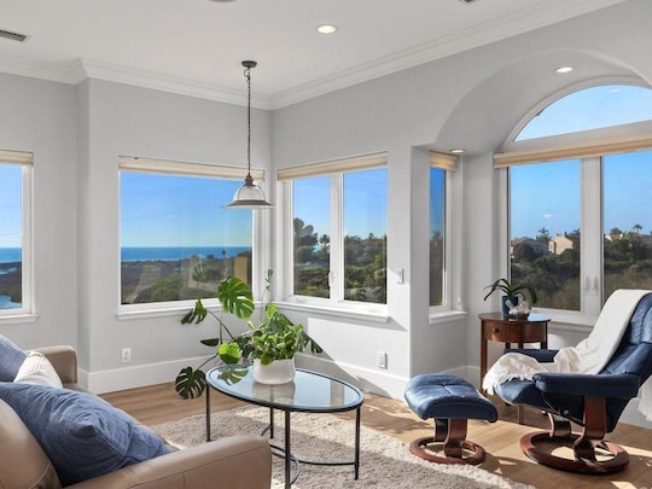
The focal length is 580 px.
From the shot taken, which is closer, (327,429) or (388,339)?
(327,429)

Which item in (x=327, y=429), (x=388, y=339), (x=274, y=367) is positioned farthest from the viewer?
(x=388, y=339)

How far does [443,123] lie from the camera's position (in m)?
4.35

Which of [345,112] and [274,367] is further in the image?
[345,112]

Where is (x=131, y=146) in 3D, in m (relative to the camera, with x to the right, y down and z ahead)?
(-1.68, -0.84, 4.93)

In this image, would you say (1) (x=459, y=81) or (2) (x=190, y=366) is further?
(2) (x=190, y=366)

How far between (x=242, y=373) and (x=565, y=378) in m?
1.79

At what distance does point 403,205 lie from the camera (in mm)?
4643

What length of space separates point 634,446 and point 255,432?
7.76 feet

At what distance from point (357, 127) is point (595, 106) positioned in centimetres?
185

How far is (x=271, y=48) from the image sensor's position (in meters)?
4.35

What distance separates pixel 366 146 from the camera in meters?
4.94

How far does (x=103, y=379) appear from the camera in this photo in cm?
478

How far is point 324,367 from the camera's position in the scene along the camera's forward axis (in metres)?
5.37

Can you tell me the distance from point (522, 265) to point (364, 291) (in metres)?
1.36

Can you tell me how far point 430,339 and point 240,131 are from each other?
2.69 metres

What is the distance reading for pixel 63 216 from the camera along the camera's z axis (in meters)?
4.84

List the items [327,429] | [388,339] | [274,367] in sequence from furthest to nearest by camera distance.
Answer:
[388,339]
[327,429]
[274,367]

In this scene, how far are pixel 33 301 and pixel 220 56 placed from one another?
8.27ft

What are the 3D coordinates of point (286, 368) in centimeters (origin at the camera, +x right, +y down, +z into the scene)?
(-21, 68, 314)

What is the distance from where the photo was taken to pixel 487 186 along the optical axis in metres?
4.92

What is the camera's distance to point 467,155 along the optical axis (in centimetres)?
502

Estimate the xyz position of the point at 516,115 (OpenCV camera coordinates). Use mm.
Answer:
(1514, -1030, 4648)
